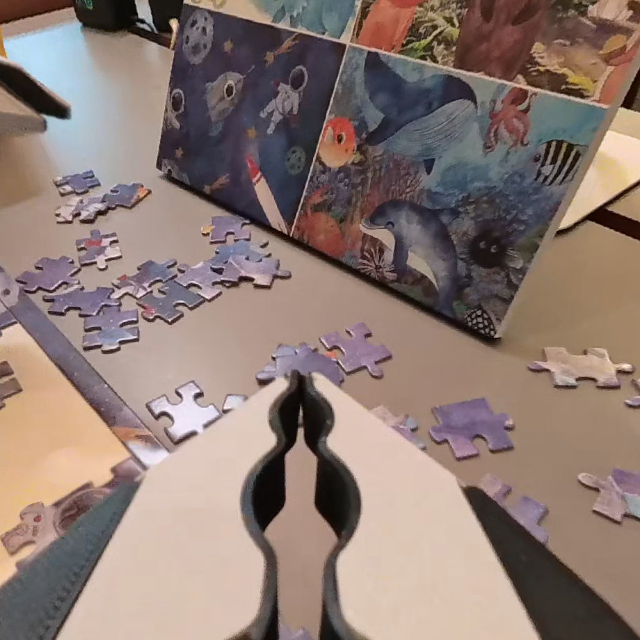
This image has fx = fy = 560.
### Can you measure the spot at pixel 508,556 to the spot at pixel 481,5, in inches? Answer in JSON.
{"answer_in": 11.5}

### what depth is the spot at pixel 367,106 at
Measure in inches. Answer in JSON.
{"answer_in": 13.6}

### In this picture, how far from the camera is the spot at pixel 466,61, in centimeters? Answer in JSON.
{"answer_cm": 30.9}

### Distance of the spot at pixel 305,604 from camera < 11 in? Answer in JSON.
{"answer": true}

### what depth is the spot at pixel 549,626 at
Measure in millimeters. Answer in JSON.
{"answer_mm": 66}

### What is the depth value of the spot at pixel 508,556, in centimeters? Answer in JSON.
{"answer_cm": 7.7}

